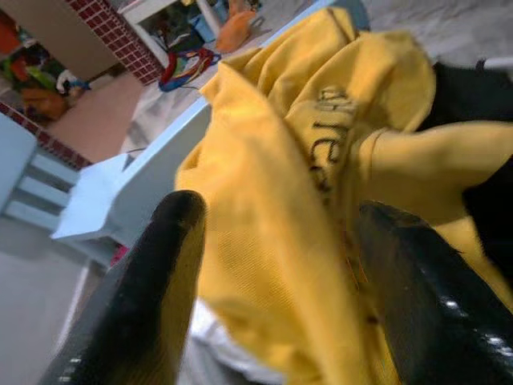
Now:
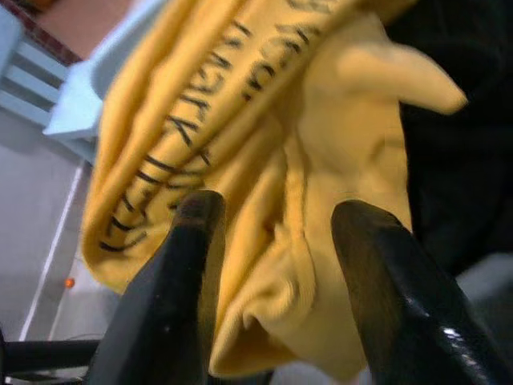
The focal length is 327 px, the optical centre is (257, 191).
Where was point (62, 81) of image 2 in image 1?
[73, 185]
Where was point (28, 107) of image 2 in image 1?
[38, 214]
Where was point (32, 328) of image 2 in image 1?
out of view
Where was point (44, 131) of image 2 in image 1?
[52, 236]
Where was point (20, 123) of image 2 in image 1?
[29, 229]
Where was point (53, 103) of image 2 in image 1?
[62, 207]
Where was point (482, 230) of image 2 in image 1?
out of view
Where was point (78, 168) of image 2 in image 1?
[84, 268]
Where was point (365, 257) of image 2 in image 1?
on the gripper
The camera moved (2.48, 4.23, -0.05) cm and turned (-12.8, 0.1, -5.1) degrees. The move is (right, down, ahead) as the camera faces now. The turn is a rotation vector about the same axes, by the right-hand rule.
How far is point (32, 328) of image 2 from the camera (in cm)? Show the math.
Match in image 1: out of view, so can't triangulate
Depth by eye ≈ 100.9 cm
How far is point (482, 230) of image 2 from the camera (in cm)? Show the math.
Match in image 1: out of view, so can't triangulate
Depth by eye ≈ 17.1 cm
